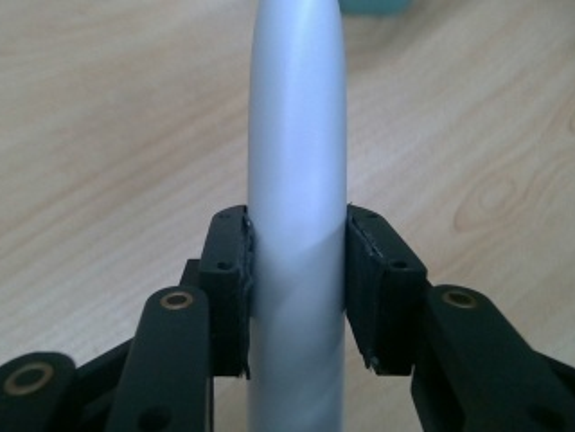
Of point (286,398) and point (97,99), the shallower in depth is point (286,398).
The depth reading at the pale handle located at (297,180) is 9 cm.
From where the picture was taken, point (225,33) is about 23 cm away.
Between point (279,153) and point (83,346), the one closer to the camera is point (279,153).
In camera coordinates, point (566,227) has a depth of 21 cm.
